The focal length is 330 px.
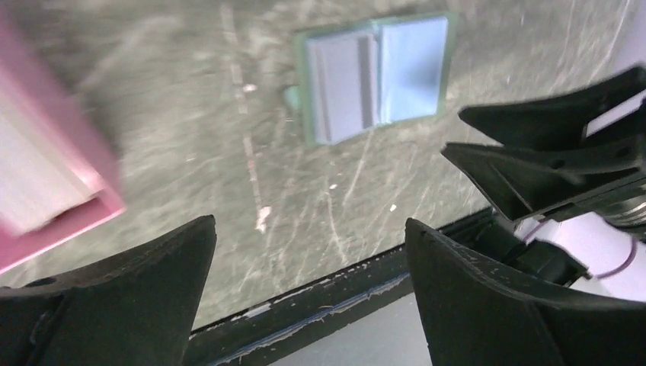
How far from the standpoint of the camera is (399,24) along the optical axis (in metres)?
0.29

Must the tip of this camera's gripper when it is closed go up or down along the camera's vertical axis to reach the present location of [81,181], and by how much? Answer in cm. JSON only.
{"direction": "up", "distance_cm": 2.0}

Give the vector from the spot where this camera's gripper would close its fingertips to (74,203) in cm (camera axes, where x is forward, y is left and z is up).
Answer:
(4.3, 14.0, 0.6)

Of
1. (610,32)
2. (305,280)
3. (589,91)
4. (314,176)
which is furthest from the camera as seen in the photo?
(610,32)

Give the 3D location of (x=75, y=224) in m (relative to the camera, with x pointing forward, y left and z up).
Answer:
(0.191, 0.144, -0.023)

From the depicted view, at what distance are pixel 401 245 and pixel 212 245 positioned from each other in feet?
1.24

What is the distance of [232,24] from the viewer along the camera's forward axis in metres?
0.24

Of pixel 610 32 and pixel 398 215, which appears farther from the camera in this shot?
pixel 610 32

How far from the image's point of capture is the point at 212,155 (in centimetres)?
28.1

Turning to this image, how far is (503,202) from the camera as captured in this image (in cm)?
26.3

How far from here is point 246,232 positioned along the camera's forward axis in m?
0.34

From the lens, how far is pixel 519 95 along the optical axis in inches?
17.36

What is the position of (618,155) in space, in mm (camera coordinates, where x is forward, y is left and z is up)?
(191, -174, 17)

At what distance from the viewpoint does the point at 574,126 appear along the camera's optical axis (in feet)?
0.83

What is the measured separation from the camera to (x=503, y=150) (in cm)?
24.0

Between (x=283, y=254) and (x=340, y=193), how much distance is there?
9.5 centimetres

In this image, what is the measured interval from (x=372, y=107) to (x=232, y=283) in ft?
0.79

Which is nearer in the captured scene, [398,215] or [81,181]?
[81,181]

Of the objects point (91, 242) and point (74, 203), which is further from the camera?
point (91, 242)

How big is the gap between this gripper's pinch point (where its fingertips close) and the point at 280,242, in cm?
22.4

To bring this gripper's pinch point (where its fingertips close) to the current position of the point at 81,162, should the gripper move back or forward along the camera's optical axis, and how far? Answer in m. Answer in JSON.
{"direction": "forward", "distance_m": 0.028}

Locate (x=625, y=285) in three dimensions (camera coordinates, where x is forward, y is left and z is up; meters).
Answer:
(0.642, -0.599, -0.198)

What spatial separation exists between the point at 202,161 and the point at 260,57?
0.10 meters

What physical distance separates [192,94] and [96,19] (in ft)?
0.24

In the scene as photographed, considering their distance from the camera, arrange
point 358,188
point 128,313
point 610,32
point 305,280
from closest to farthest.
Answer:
1. point 128,313
2. point 358,188
3. point 305,280
4. point 610,32

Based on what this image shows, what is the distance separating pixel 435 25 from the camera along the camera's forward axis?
29.5 centimetres

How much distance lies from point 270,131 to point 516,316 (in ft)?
0.85
